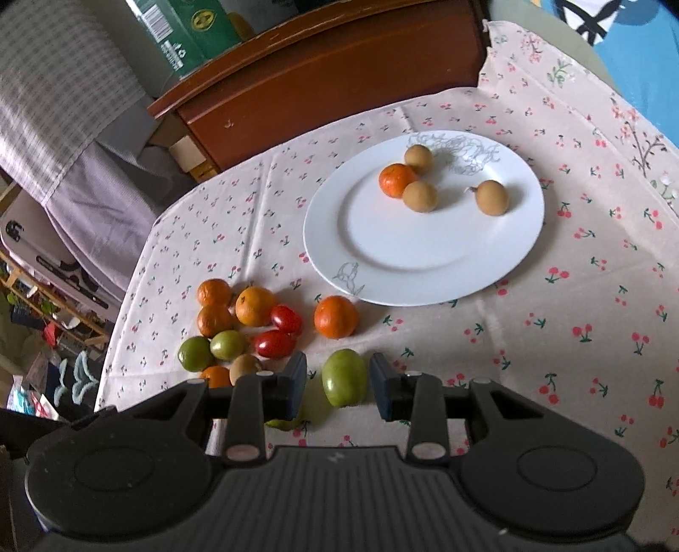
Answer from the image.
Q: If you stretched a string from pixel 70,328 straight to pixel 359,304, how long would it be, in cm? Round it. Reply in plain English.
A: Approximately 111 cm.
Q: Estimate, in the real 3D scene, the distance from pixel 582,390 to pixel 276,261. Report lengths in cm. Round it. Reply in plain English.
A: It comes to 26 cm.
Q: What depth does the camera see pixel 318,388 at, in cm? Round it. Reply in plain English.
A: Its depth is about 20 cm.
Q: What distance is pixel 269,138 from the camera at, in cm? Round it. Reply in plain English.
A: That's 42 cm.
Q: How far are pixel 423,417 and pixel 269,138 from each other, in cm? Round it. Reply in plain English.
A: Estimated: 44 cm.
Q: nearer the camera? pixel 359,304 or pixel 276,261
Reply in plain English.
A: I'd say pixel 359,304.
